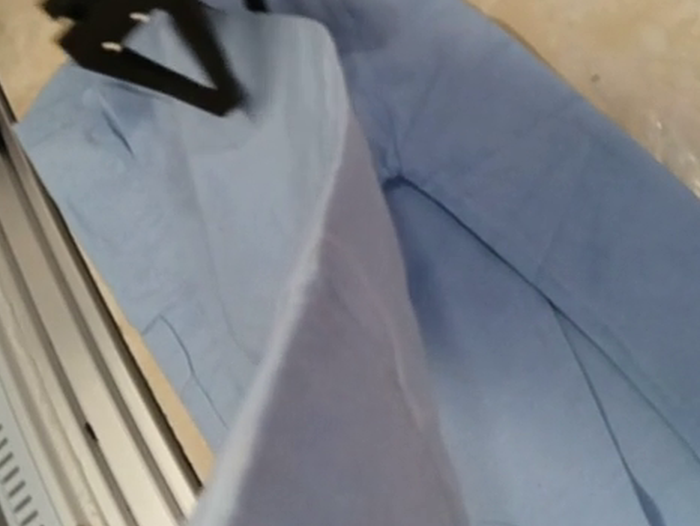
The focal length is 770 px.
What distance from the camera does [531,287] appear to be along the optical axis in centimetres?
36.0

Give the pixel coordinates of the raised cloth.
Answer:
[349, 477]

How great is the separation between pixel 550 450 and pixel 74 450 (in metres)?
0.28

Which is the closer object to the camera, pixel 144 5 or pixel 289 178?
pixel 144 5

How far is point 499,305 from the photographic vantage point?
1.193ft

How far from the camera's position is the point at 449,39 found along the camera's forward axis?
41.6 cm

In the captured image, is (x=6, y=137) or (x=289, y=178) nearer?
(x=289, y=178)

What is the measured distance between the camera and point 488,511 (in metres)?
0.34

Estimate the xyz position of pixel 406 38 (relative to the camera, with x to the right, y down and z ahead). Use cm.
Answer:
(3.3, -12.8, 42.6)

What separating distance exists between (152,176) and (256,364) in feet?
0.48

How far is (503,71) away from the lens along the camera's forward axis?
1.307ft

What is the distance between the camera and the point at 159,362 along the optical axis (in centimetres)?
43.4

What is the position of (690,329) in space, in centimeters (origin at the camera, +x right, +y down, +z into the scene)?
(15.1, 3.0, 32.6)

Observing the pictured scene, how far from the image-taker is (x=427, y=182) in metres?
0.40

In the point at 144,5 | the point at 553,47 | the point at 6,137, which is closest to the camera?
the point at 144,5

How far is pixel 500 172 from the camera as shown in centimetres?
38.3

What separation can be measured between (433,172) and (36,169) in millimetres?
289

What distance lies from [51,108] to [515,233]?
0.34m
